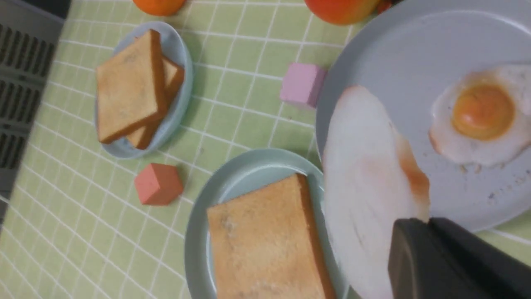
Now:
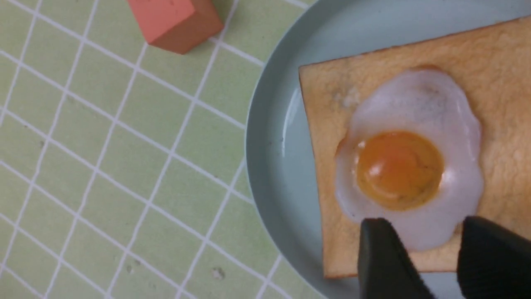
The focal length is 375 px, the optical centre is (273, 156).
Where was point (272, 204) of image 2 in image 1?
[202, 287]
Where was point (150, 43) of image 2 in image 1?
[144, 203]
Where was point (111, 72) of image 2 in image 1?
[136, 218]
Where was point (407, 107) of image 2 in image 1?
[246, 225]
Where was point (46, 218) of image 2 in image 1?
out of view
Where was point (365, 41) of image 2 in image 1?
[241, 190]
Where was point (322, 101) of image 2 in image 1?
[217, 225]
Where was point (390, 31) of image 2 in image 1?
[251, 184]
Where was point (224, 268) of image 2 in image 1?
out of view
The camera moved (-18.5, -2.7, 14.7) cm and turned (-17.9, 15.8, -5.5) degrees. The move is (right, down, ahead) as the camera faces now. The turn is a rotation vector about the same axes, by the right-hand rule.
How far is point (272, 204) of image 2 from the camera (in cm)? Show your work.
In image 1: (202, 287)
Lens distortion: small
Corrected for the turn = (202, 287) rotated by (17.9, -15.8, 5.5) degrees = (85, 158)
Shift in x = 85 − 272 = -187 px
Pixels from centre = 85 − 273 = -188 px
Depth = (focal length × move right − pixels from centre × move ahead) ÷ shift = (375 × (-18.5) − (-188) × 14.7) ÷ (-187) = (-6937.5 − (-2763.6)) ÷ (-187) = -4173.9 ÷ (-187) = 22.3 cm
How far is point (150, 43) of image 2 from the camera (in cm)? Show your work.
In image 1: (144, 203)
Lens distortion: small
Corrected for the turn = (144, 203) rotated by (17.9, -15.8, 5.5) degrees = (10, 62)
Shift in x = 10 − 150 = -140 px
Pixels from centre = 10 − 273 = -263 px
Depth = (focal length × move right − pixels from centre × move ahead) ÷ shift = (375 × (-18.5) − (-263) × 14.7) ÷ (-140) = (-6937.5 − (-3866.1)) ÷ (-140) = -3071.4 ÷ (-140) = 21.9 cm
